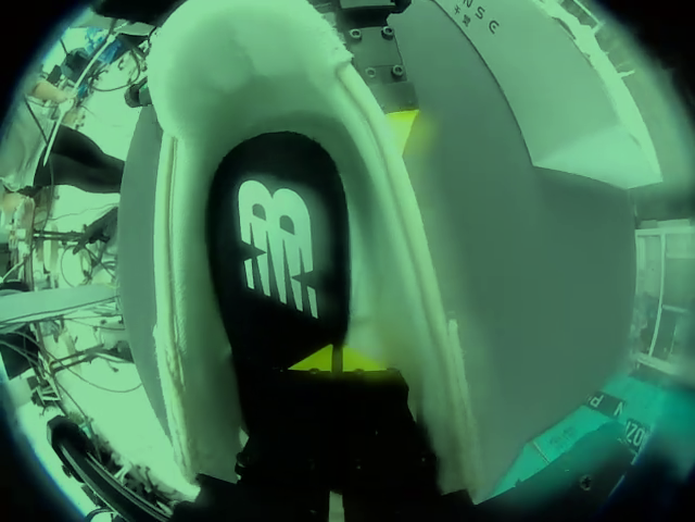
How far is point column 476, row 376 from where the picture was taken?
roughly 13.1 centimeters
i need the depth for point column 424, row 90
roughly 12.6 centimeters
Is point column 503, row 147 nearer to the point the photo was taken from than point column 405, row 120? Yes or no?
no
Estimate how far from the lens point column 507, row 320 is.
roughly 12.9 centimeters
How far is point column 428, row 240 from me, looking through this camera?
roughly 13.0 centimeters
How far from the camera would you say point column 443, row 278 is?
roughly 13.0 centimeters
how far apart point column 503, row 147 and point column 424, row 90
roughly 7.3 centimeters
